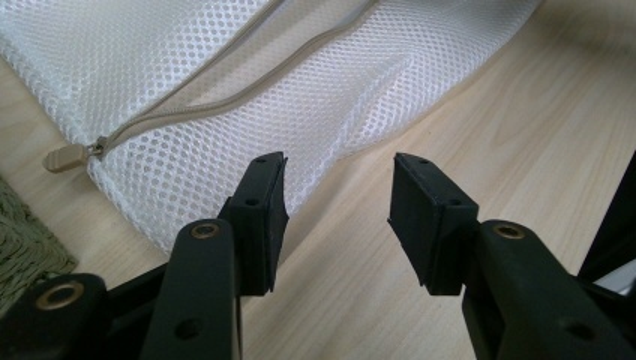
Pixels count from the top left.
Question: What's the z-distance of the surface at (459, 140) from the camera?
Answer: 18.2 cm

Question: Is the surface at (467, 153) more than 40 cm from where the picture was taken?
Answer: No

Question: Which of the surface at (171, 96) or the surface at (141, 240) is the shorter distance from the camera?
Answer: The surface at (141, 240)

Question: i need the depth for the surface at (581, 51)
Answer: 22.5 cm

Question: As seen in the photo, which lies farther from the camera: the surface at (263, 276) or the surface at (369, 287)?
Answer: The surface at (369, 287)

